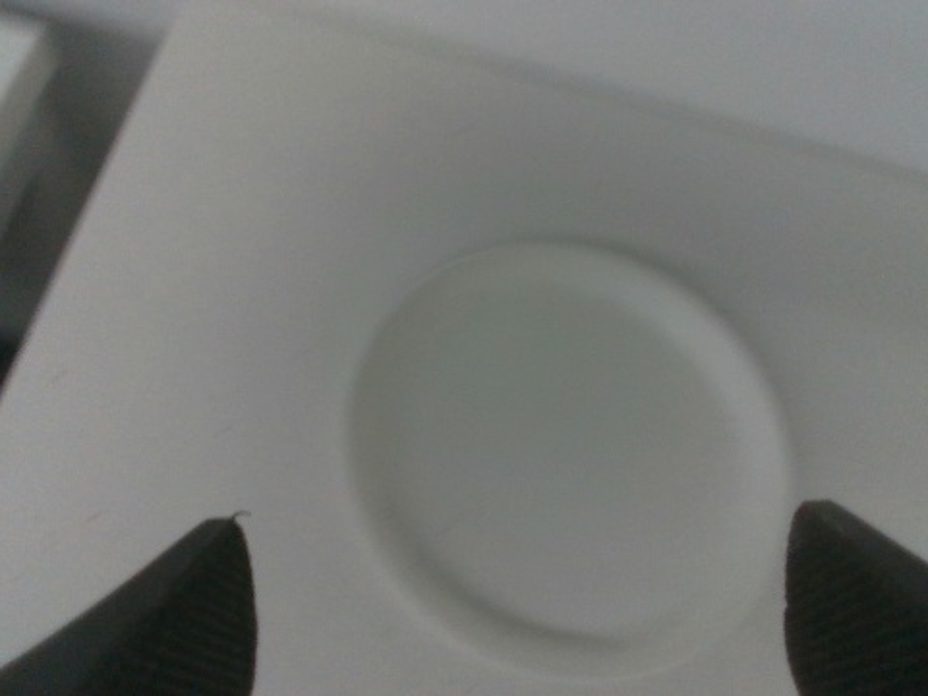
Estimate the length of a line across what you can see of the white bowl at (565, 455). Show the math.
Physical size ≈ 20.3 cm
Edges: (348, 459), (789, 459)
Apparent size = 789 − 348 = 441 px
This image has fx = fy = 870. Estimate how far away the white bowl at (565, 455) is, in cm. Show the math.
Depth = focal length × physical size ÷ apparent size = 870 × 20.3 ÷ 441 = 40.0 cm
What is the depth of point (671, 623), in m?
0.368
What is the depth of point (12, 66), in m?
0.442
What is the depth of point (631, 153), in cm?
47.9
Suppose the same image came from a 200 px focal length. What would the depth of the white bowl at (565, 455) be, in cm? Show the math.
Depth = focal length × physical size ÷ apparent size = 200 × 20.3 ÷ 441 = 9.2 cm
